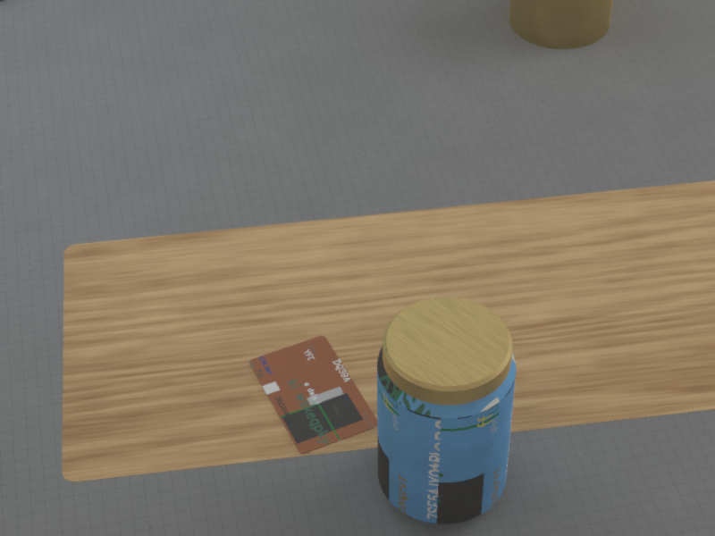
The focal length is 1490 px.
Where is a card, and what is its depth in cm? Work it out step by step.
Location: (313, 394)
Edge pixels: (277, 413), (348, 374)
Apparent size = √((348 − 277)² + (413 − 374)²) = 81 px
Real size ≈ 5.4 cm
Depth = focal length × real size ÷ apparent size = 1490 × 5.4 ÷ 81 = 99.3 cm
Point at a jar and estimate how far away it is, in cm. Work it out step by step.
Location: (444, 409)
Edge pixels: (446, 297), (446, 523)
Apparent size = 523 − 297 = 226 px
Real size ≈ 13.3 cm
Depth = focal length × real size ÷ apparent size = 1490 × 13.3 ÷ 226 = 87.7 cm
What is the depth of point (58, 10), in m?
1.260
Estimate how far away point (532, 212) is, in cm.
106.7
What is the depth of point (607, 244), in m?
1.041
